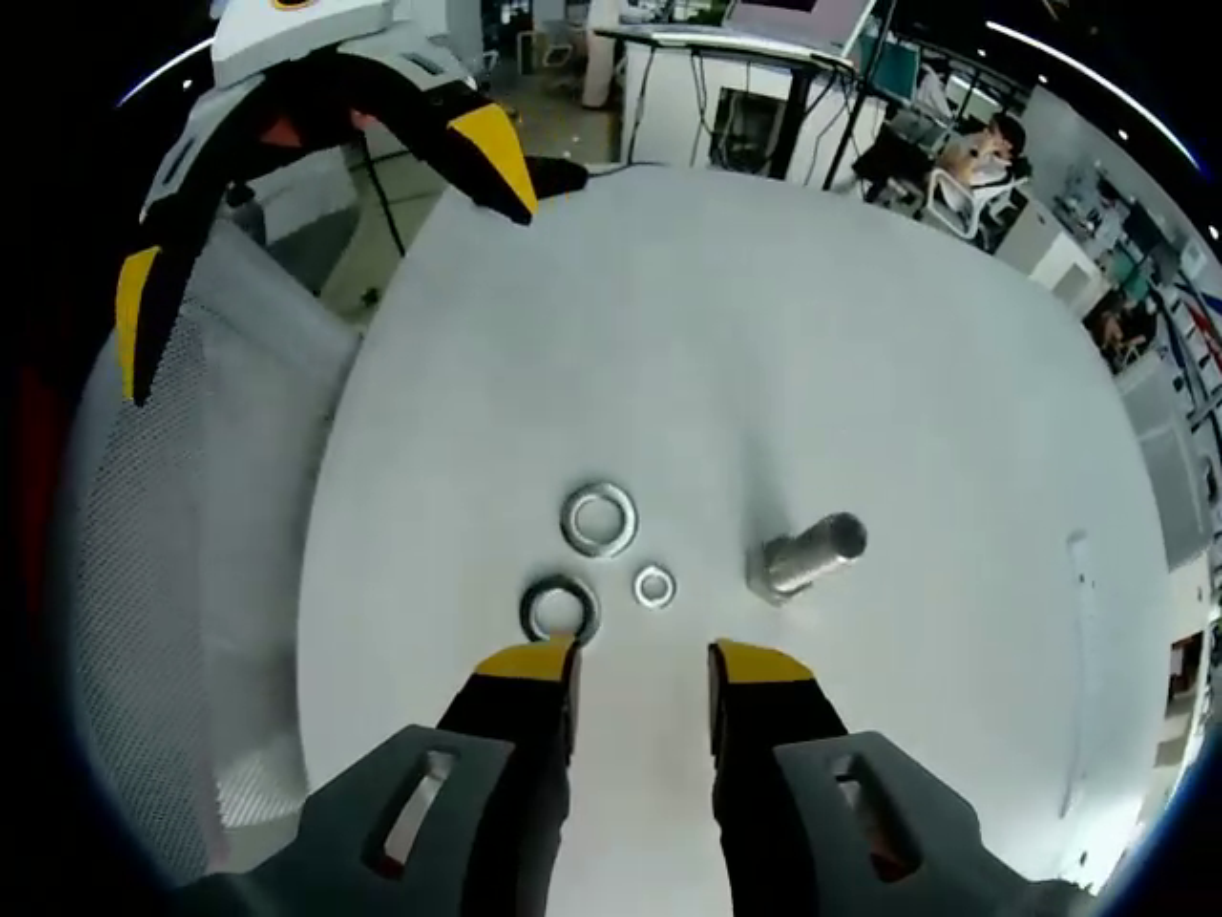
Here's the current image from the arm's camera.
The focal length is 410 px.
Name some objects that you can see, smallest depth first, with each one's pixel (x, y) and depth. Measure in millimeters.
silver metal bolt: [785, 566]; 152 mm
metal ring: [541, 589]; 172 mm
metal ring: [619, 497]; 192 mm

